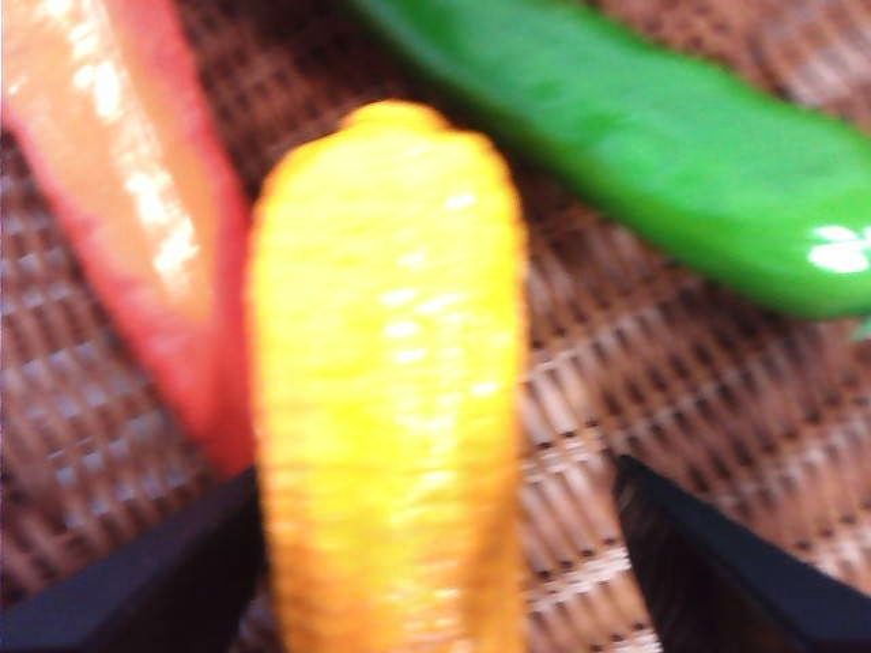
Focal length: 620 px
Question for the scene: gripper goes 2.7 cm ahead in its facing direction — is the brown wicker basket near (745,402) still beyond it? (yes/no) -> no
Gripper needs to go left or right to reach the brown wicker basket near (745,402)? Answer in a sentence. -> Horizontally, the brown wicker basket near (745,402) is offset from the gripper to the right.
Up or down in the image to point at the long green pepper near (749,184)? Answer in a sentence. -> In the wrist camera image, pointing straight at the long green pepper near (749,184) requires the gripper to move up.
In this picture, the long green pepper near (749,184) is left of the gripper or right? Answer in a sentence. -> In this image, the long green pepper near (749,184) sits on the gripper's right.
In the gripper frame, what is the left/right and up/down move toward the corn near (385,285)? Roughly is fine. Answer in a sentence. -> The horizontal and vertical correction to target the corn near (385,285) is 1 cm left and 4 cm up.
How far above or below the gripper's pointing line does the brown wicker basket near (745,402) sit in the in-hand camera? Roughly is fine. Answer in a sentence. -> The vertical component of the brown wicker basket near (745,402)'s offset from the gripper axis, in the wrist image, is 1 cm up.
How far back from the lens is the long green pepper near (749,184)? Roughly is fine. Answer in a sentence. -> The camera is separated from the long green pepper near (749,184) by 10 cm.
